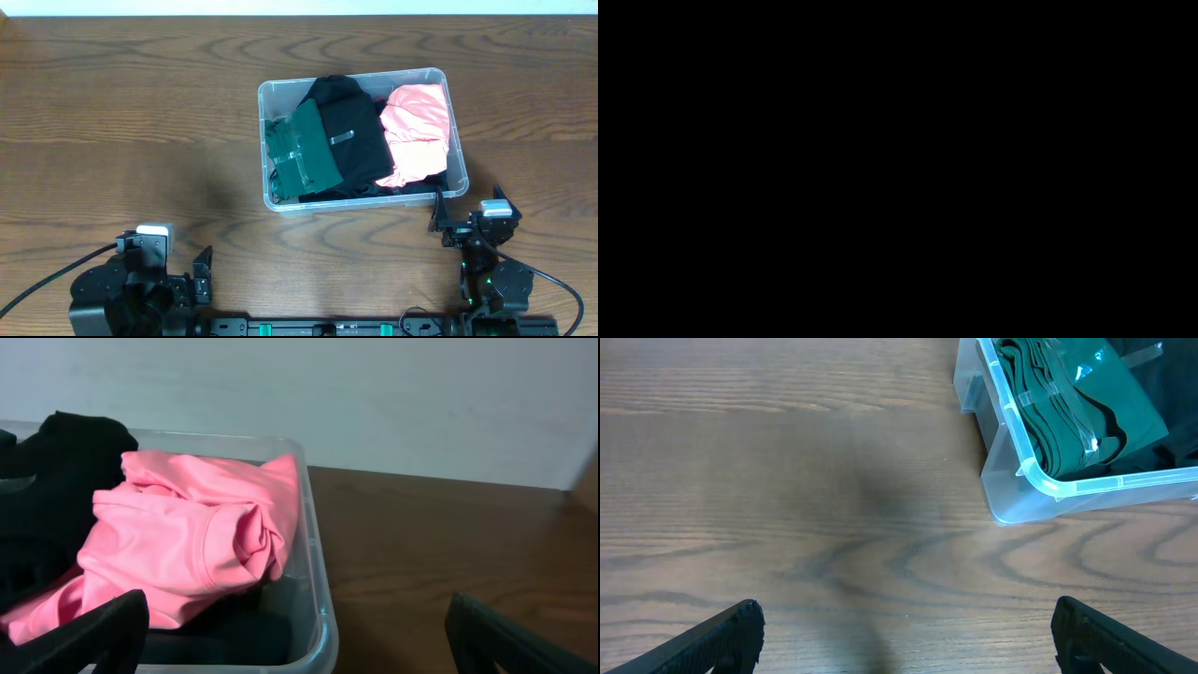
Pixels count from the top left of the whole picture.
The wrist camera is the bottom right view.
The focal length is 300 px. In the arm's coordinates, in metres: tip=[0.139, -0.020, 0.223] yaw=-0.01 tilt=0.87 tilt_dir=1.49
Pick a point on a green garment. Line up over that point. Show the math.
Green garment: at (1076, 402)
Spot straight below the gripper: (881, 630)
Error right in the image: about 0.171 m
Error up in the image: about 0.195 m
Image right, in the arm's axes = (cos(yaw), sin(yaw)) = (cos(-0.01), sin(-0.01)) = (1.000, -0.010)
Image up, in the arm's axes = (-sin(yaw), cos(yaw)) = (0.010, 1.000)
Move = error right * image right + error up * image up = 0.171 * (1.000, -0.010) + 0.195 * (0.010, 1.000) = (0.173, 0.193) m
New position = tip + move = (0.139, -0.020) + (0.173, 0.193) = (0.312, 0.173) m
Length of the move = sqrt(0.173^2 + 0.193^2) = 0.259 m
Lined up to begin with (within 0.02 m)? 0.259 >= 0.02, so no
